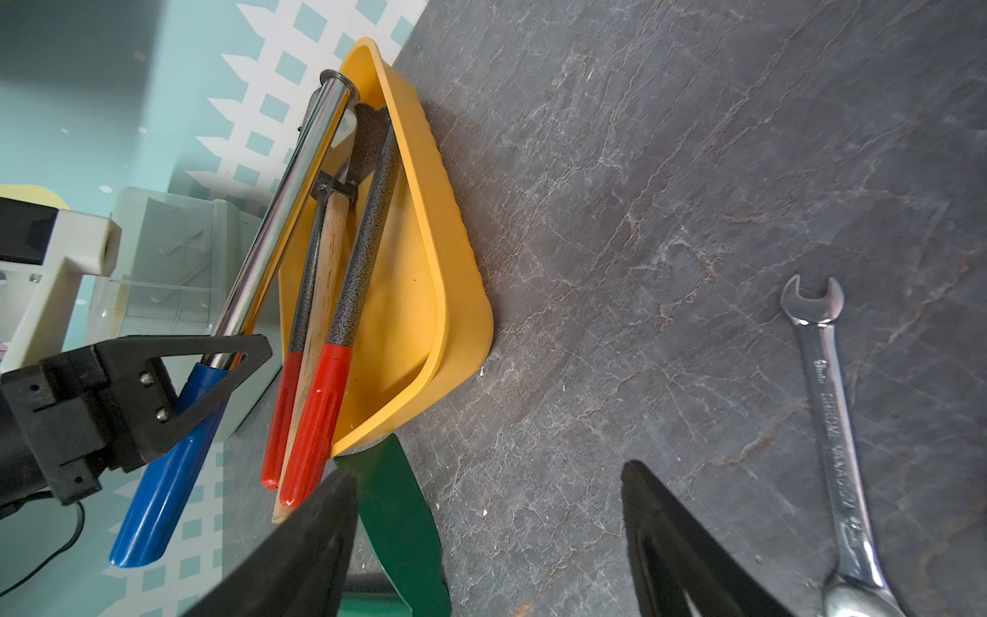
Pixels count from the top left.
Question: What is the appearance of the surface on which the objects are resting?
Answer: The objects are resting on a dark grey surface with a veined, stone-like pattern.

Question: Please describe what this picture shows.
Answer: The picture shows a yellow bin holding several long-handled tools on a grey stone-patterned surface, with a metal wrench lying to the right, a green object below the bin, and dark gripper parts at the edges of the view.

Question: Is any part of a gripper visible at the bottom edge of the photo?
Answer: Yes, two dark gripper fingers are visible at the bottom edge.

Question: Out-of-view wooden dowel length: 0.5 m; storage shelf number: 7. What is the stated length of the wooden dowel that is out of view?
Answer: 0.5 m

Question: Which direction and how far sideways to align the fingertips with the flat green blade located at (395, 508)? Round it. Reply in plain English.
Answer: For the flat green blade located at (395, 508): 7 cm to the left.

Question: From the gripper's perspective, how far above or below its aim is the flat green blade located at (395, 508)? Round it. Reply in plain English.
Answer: Estimate: 18 cm down.

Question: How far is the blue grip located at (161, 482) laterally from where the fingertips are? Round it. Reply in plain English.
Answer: It comes to 20 cm to the left.

